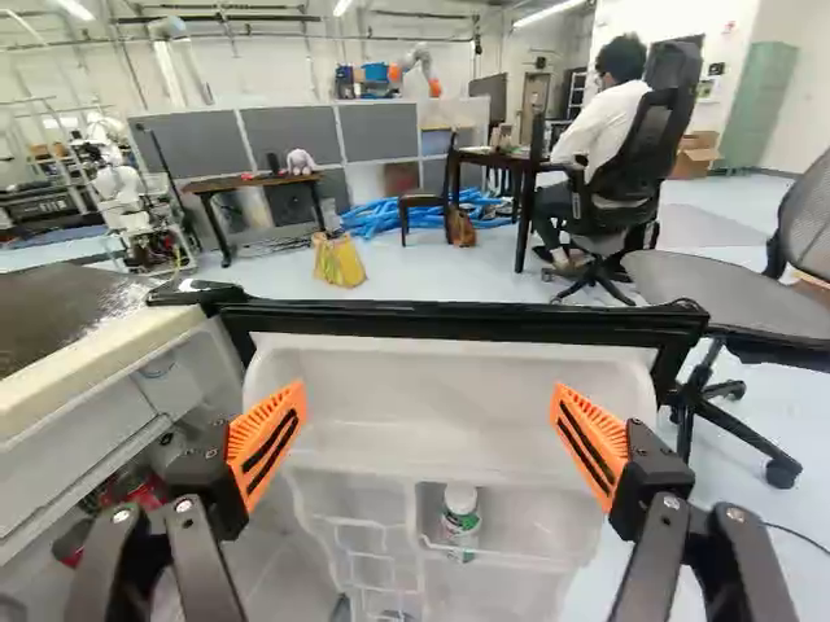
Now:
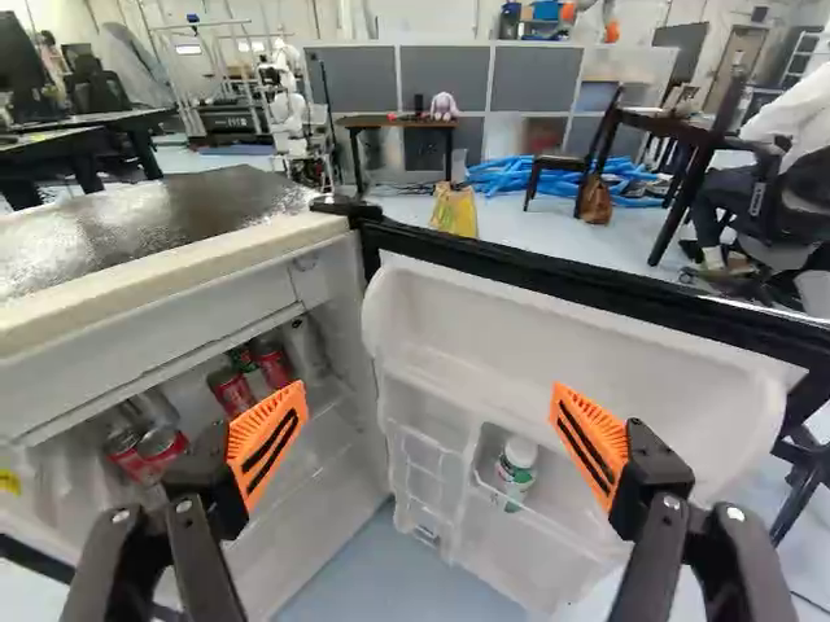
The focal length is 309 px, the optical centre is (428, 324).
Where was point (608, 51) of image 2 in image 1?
[437, 103]
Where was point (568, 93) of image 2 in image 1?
[413, 141]
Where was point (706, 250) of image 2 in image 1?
[553, 252]
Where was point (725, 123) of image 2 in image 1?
[538, 152]
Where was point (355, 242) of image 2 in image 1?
[219, 330]
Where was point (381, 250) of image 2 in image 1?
[252, 333]
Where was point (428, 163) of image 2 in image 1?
[298, 217]
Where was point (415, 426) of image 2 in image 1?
[344, 514]
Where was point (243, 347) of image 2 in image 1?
[99, 490]
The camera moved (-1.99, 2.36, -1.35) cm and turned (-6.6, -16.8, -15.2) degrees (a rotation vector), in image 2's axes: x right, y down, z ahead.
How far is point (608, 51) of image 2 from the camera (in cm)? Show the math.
Same point in image 1: (437, 103)
Lens distortion: too large to triangulate
Depth by eye ≈ 276.6 cm
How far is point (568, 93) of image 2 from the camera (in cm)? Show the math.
Same point in image 1: (413, 141)
Lens distortion: small
With the camera's turn undone = (413, 141) rotated by (6.6, 16.8, 15.2) degrees = (569, 93)
Disparity in x = 569 - 568 = 1 px, too small to triangulate
Depth by eye ≈ 296.0 cm
